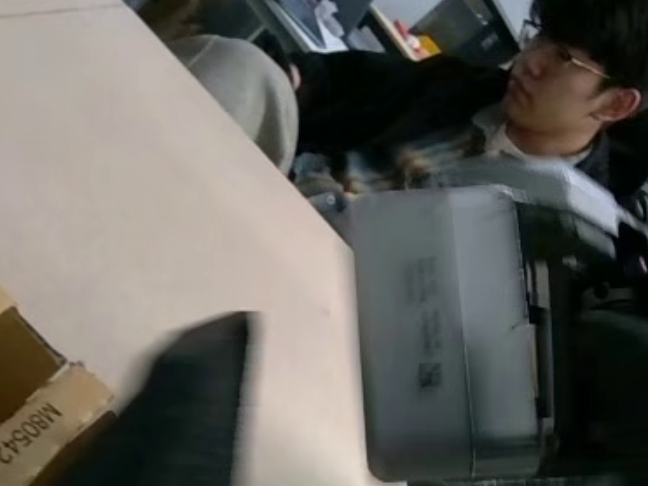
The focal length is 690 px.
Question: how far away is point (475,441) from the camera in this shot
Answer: 0.094 metres

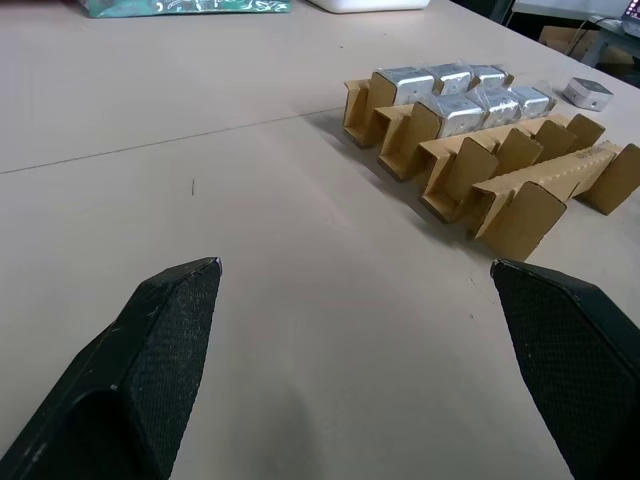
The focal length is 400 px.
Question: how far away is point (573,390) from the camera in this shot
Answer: 0.070 metres

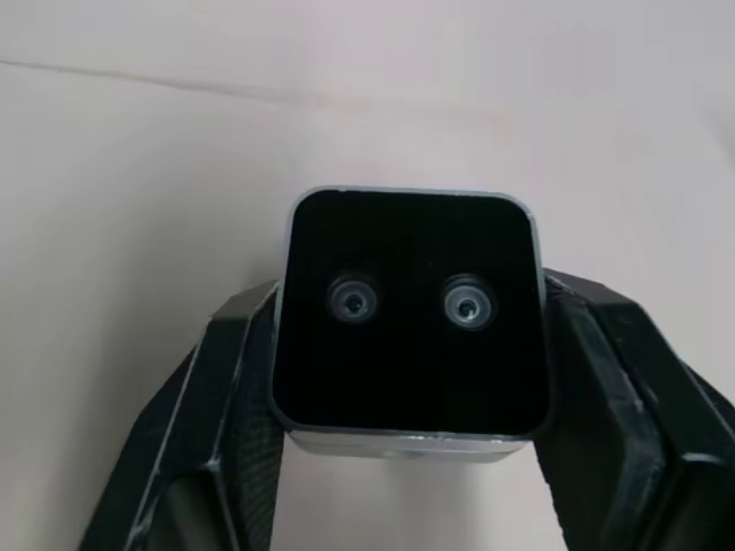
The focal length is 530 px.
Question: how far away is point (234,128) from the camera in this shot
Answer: 0.172 metres

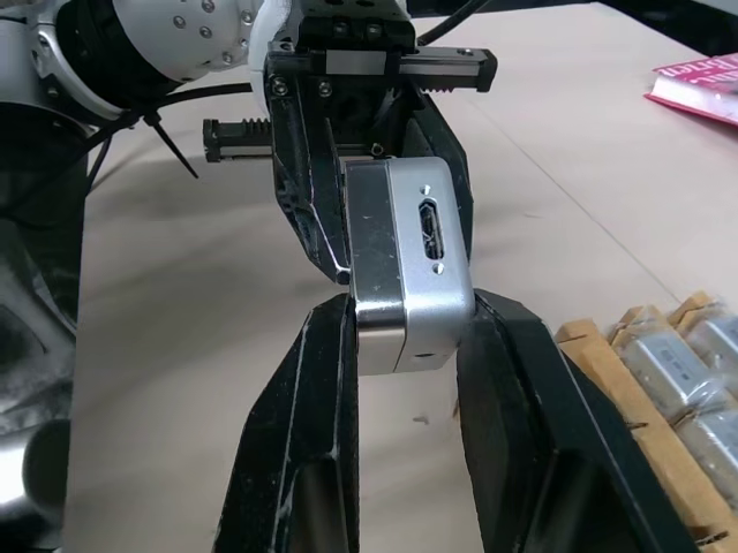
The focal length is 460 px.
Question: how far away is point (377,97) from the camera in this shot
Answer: 0.153 metres

